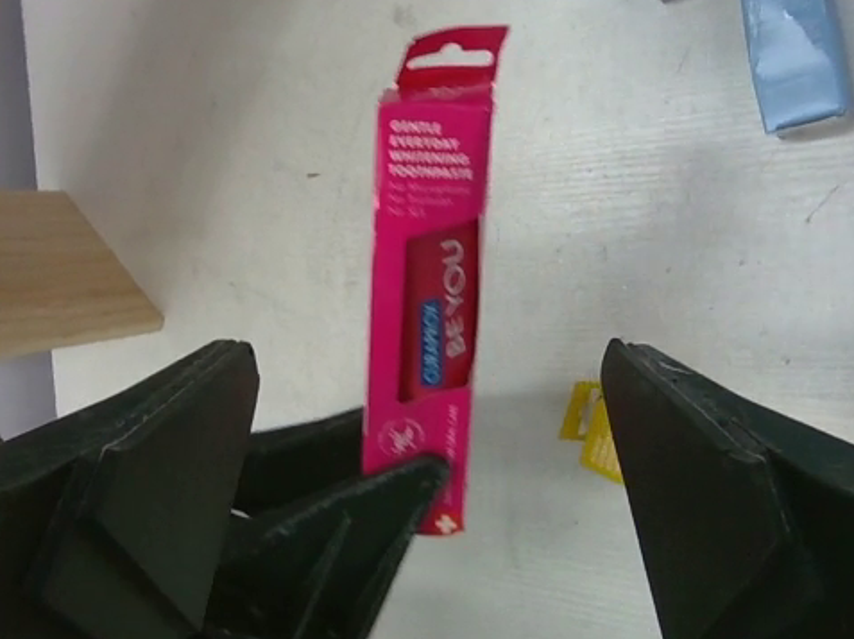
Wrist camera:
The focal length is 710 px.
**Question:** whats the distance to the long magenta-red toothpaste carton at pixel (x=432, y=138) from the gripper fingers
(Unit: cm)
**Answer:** 8.6 centimetres

